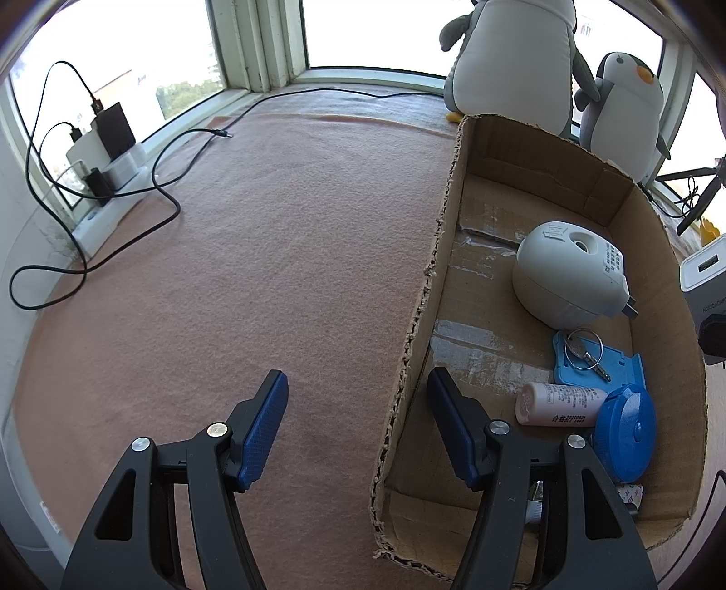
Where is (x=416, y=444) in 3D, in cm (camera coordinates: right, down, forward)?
(2.6, 6.3, 11.1)

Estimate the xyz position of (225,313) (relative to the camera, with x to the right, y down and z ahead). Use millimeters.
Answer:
(-78, 6, 154)

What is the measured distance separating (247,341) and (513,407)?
143mm

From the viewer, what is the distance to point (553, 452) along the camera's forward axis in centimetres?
6.2

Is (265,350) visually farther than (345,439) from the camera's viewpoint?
Yes

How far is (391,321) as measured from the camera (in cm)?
14.8

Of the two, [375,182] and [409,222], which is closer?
[409,222]

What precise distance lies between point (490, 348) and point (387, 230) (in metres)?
0.101

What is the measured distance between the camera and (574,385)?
101mm

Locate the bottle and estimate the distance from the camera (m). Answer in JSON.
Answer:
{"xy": [561, 404], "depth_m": 0.093}

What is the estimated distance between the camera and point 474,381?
12.4 centimetres

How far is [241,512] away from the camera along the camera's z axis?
97mm

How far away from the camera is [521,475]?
0.053 meters

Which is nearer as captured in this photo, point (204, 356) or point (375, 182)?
point (204, 356)

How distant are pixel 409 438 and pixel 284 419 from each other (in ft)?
0.194

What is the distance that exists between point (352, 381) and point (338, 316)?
37 millimetres

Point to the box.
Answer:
[453, 190]

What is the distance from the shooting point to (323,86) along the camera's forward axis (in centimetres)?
38.0

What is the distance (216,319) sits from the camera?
0.152m
